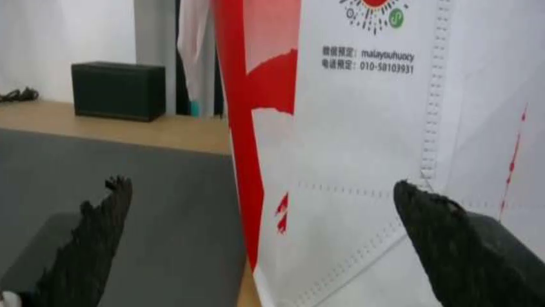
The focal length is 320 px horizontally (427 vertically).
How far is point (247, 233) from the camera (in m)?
0.273
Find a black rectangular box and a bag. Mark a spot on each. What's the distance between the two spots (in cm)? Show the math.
Black rectangular box: at (109, 90), depth ≈ 77.3 cm
Bag: at (376, 72), depth ≈ 19.8 cm
Gap in the image plane ≈ 42.1 cm
Depth gap = 77.3 − 19.8 = 57.5 cm
Total distance = √(gap in the image plane² + depth gap²) = √(42.1² + 57.5²) = 71.3 cm
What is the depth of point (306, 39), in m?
0.201
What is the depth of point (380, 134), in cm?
20.5
